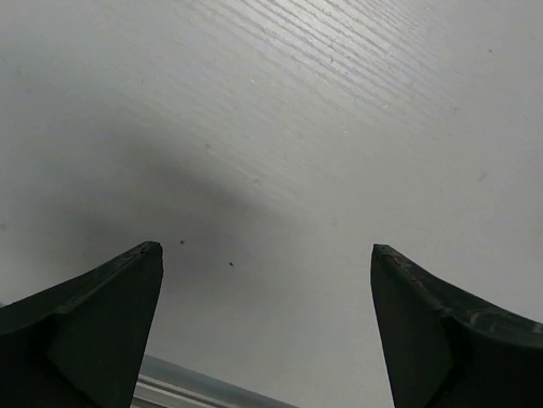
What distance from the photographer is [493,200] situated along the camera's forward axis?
0.885 ft

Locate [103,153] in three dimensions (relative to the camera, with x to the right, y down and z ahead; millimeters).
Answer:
(-89, -27, 226)

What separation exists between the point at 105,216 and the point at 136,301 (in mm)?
124

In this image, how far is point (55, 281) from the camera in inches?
9.63

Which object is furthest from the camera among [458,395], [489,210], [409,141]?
[489,210]

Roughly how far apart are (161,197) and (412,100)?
15.4 centimetres

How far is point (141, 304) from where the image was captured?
130 mm

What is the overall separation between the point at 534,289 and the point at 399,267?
0.243m

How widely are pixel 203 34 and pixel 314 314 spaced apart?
0.182m

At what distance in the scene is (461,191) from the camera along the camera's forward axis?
0.264 metres

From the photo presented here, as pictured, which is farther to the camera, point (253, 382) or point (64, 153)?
point (253, 382)

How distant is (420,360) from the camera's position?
0.095 metres

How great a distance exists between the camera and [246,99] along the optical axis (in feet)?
0.747

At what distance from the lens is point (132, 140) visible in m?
0.226

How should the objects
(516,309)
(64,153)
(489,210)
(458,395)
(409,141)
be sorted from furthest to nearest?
(516,309)
(489,210)
(409,141)
(64,153)
(458,395)

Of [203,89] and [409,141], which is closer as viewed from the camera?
[203,89]

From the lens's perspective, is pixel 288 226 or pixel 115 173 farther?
pixel 288 226

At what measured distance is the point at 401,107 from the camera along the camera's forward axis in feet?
0.793

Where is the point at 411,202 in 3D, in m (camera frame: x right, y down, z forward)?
(0.088, -0.001, 0.262)

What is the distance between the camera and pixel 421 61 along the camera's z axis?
235 mm

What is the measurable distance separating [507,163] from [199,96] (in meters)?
0.194

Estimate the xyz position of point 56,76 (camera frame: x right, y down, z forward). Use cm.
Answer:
(-10.7, -6.3, 21.1)

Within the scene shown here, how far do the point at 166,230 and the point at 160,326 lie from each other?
0.065 meters
